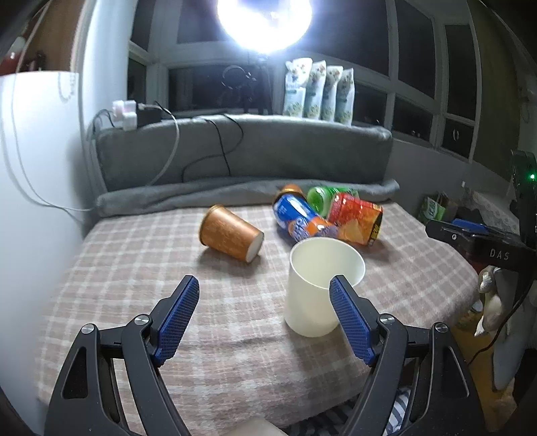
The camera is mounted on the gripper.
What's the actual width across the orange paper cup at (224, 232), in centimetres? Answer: 6.0
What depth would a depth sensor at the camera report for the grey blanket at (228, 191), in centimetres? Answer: 45.8
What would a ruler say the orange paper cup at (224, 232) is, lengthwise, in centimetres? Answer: 9.9
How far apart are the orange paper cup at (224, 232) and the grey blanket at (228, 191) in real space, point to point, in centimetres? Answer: 18.2
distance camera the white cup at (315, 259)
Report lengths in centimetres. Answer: 22.3
